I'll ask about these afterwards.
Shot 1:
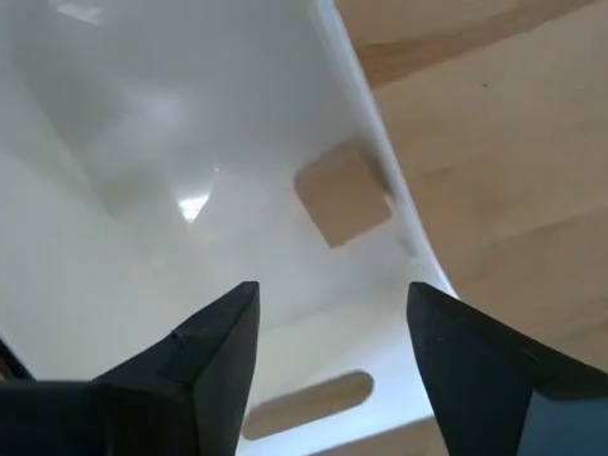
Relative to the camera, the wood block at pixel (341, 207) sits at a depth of 17cm.
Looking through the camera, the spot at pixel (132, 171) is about 19cm away.
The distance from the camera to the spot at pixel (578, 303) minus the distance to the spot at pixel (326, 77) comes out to 3cm.
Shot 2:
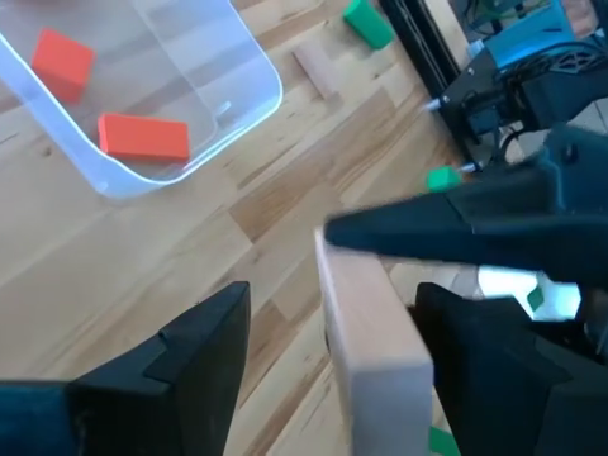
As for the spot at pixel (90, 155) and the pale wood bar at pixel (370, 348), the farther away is the spot at pixel (90, 155).
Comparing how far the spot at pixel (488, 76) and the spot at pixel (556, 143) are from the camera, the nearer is the spot at pixel (556, 143).
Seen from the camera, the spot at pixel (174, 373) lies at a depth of 6cm.
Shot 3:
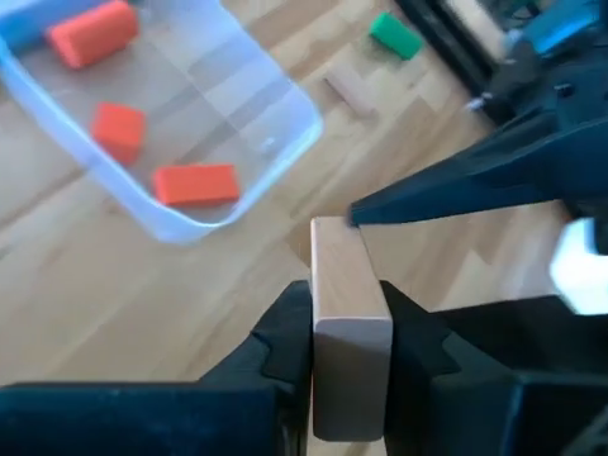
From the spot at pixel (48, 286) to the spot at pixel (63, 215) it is 5cm.
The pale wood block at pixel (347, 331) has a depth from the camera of 8cm.
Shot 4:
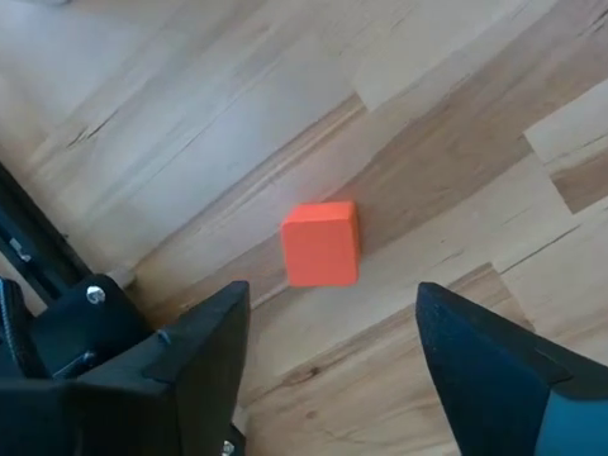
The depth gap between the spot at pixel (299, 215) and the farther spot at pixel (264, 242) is 3cm.
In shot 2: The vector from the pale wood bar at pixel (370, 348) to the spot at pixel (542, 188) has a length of 9cm.
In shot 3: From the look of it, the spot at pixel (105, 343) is 27cm from the camera.
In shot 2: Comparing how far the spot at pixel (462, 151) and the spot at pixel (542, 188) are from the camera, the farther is the spot at pixel (462, 151).
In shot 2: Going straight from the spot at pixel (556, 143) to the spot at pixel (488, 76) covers 56cm.
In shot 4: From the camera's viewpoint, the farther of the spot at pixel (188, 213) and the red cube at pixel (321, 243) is the spot at pixel (188, 213).
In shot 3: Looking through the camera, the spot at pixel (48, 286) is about 26cm away.
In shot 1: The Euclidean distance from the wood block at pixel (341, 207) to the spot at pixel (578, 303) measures 14cm.
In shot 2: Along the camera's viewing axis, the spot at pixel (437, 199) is 12cm out.
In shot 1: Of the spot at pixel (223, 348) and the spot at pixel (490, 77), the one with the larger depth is the spot at pixel (490, 77).
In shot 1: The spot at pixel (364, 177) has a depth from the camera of 16cm.
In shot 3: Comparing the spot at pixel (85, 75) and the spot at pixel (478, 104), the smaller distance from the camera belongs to the spot at pixel (85, 75).
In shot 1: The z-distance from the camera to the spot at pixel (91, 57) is 18cm.
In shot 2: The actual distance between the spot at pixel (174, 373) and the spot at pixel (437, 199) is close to 9cm.
